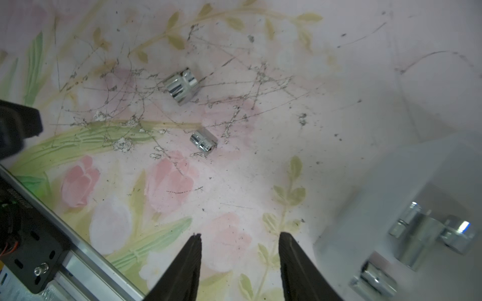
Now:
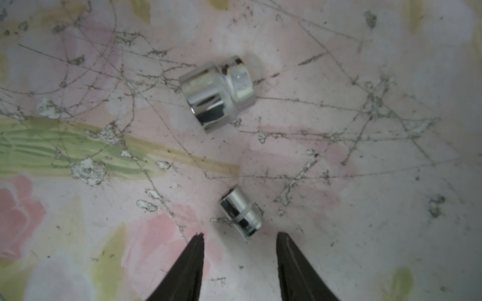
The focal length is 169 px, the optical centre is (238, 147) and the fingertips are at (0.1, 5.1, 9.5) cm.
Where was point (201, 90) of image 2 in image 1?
[171, 84]
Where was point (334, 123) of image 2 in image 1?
[244, 90]
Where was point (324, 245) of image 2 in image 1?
[252, 154]
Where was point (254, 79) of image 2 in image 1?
[201, 77]
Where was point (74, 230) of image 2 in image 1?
[116, 180]
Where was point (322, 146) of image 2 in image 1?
[240, 102]
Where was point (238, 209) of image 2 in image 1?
[198, 139]
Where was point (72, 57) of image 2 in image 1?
[110, 87]
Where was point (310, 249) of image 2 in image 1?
[245, 158]
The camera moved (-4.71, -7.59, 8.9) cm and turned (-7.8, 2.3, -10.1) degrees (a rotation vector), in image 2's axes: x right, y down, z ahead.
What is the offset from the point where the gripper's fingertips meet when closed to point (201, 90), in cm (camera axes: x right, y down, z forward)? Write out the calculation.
Same point in image 1: (171, 84)
Lens distortion: small, but non-square pixels can throw off triangulation
Depth ≈ 8.0 cm
Right of the camera ≈ -1.7 cm
Down from the camera ≈ -2.5 cm
Offset = (right, down, depth) - fingertips = (-1.7, -2.5, 8.0) - (0.1, 5.1, 9.5) = (-1.8, -7.6, -1.5) cm
Would closing now pinch that exact spot? no
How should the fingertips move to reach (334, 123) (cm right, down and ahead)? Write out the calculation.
Same point in image 1: (244, 90)
Lens distortion: small
With the camera's turn undone = (244, 90) rotated by (7.8, -2.3, 10.1) degrees = (250, 65)
Parallax in x = 250 - 334 = -84 px
Pixels from centre = 250 - 238 = 12 px
Depth = (focal length × move right - pixels from centre × move ahead) / parallax = (169 × (-4.71) - 12 × 8.9) / (-84) = (-795.99 - 106.8) / (-84) = -902.79 / (-84) = 10.7 cm
Right of the camera = (x - centre x) × depth / focal length = (334 - 238) × 10.7 / 169 = 6.1 cm
Down from the camera = (y - centre y) × depth / focal length = (123 - 147) × 10.7 / 169 = -1.5 cm
Offset = (right, down, depth) - fingertips = (6.1, -1.5, 10.7) - (0.1, 5.1, 9.5) = (6.0, -6.6, 1.2) cm
Would closing now pinch that exact spot? no
